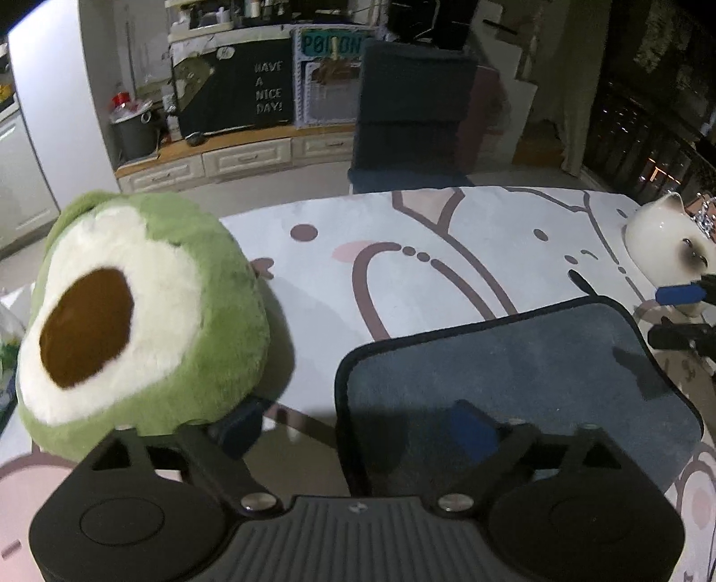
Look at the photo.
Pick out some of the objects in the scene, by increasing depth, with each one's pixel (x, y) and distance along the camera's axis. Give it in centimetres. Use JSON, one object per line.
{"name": "green avocado plush toy", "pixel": [148, 315], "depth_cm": 13.0}
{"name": "dark gray mat", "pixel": [560, 368], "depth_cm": 22.4}
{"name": "dark gray chair", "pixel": [414, 101], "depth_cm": 81.9}
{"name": "black trash bin", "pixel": [137, 133], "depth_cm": 125.8}
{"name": "black letter board", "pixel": [249, 85], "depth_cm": 132.4}
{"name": "white drawer", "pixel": [165, 176], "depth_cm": 147.9}
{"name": "white drawer", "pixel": [245, 158], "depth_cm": 158.5}
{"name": "white drawer", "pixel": [329, 145], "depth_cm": 169.7}

